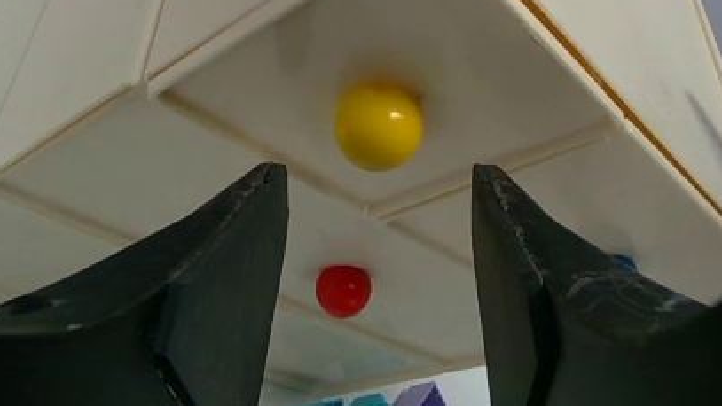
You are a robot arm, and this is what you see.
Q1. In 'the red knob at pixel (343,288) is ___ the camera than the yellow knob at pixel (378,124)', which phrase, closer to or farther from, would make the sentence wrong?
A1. closer to

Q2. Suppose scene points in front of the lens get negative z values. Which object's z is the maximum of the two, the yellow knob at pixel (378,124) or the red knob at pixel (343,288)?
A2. the yellow knob

